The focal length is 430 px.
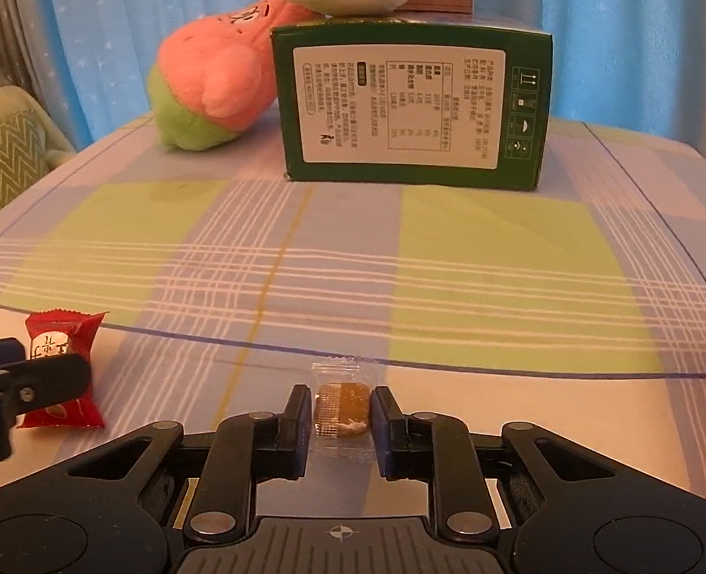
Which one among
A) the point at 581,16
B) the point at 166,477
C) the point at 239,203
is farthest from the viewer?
the point at 581,16

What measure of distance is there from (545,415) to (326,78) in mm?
260

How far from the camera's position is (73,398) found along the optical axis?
5.86 inches

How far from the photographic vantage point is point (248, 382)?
19.9 cm

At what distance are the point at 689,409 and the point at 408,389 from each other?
147 mm

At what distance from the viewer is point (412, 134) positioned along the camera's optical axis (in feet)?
1.02

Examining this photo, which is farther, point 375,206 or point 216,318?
point 375,206

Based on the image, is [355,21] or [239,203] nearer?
[355,21]

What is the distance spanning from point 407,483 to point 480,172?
0.795ft

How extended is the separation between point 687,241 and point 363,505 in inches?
12.06

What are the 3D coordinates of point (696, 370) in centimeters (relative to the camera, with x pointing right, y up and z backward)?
(18.8, -4.4, -18.2)

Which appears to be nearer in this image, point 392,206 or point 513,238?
point 513,238

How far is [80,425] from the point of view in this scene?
175mm

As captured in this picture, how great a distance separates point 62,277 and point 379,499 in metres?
0.27

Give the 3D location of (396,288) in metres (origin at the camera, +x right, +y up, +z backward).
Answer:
(0.024, -0.001, -0.245)

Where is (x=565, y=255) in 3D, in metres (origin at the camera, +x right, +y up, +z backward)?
(0.137, 0.021, -0.261)

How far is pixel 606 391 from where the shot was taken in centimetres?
18.2

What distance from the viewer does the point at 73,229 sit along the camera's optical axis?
319 mm

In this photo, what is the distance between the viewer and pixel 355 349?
8.37 inches

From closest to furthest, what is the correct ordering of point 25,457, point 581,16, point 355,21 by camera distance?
point 25,457, point 355,21, point 581,16

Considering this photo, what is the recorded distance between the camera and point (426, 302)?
235mm

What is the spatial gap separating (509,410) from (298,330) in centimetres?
11.1

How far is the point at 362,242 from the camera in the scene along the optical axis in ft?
0.91
